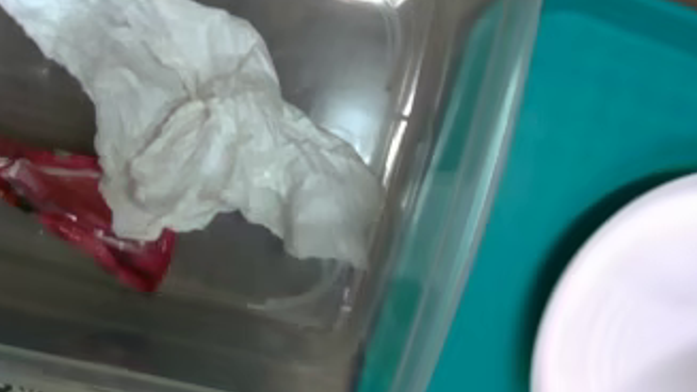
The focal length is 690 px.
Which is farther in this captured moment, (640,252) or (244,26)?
(640,252)

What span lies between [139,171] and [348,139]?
9.2 centimetres

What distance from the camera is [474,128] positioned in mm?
215

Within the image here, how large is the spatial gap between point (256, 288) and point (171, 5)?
0.12m

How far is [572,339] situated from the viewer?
319mm

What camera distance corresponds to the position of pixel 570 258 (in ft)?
1.07

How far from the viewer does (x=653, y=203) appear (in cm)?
31.3

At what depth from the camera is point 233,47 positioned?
0.915ft

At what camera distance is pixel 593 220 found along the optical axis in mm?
325

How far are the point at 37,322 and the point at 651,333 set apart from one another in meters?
0.28

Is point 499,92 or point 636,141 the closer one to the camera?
point 499,92

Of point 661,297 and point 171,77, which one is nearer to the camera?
point 171,77

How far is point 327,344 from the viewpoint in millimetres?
311

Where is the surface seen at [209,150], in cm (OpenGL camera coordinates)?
(-5.3, 1.7, -27.0)

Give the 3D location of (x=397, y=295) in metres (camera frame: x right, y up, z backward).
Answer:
(0.019, -0.039, -0.268)

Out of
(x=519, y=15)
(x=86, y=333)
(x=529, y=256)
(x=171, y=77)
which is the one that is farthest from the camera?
(x=529, y=256)

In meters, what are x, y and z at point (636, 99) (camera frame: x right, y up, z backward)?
(0.134, 0.045, -0.324)

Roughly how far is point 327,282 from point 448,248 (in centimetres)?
10.5

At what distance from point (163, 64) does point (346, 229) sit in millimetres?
95

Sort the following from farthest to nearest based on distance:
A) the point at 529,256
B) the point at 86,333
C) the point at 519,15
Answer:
the point at 529,256
the point at 86,333
the point at 519,15

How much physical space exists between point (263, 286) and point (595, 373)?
16.5 centimetres

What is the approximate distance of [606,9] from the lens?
0.31 metres

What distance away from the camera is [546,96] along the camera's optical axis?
31.9 cm
